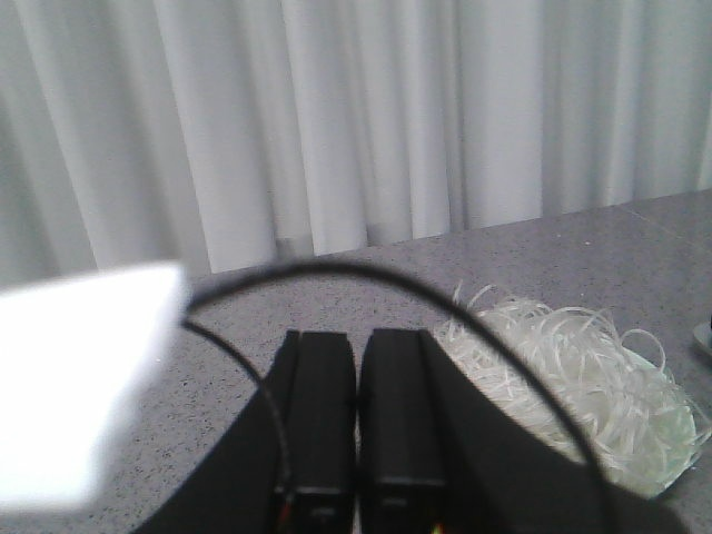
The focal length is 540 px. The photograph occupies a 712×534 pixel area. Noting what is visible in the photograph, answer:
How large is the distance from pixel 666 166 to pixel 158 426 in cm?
71.2

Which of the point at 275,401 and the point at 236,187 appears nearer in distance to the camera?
the point at 275,401

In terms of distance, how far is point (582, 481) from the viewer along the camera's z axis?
6.6 cm

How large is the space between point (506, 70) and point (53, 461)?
2.024 feet

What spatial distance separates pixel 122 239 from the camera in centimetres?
67.3

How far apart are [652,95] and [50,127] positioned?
2.423 ft

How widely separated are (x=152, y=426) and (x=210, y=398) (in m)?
0.047

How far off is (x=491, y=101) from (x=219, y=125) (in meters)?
0.327

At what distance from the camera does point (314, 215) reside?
2.213 ft

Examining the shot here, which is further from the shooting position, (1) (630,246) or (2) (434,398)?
(1) (630,246)

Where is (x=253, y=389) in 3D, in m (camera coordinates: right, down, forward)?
(-0.087, 0.123, 0.456)

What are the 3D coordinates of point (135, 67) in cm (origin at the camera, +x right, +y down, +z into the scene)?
(-25.5, -20.1, 63.1)

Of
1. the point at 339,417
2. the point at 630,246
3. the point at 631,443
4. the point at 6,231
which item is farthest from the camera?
the point at 6,231

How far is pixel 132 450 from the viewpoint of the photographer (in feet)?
1.341

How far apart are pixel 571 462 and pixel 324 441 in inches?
1.31

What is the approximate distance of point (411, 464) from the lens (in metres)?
0.079

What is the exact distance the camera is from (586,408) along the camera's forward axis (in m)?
0.301

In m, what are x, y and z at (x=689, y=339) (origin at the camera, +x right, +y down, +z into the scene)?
(0.269, 0.079, 0.446)

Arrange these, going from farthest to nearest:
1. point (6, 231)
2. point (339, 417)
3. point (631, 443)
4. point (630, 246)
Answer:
point (6, 231) > point (630, 246) > point (631, 443) > point (339, 417)

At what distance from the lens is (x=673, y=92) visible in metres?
0.719

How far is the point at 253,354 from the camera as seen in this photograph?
0.507 meters

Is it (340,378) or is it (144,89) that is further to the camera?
(144,89)

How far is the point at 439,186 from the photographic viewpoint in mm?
692
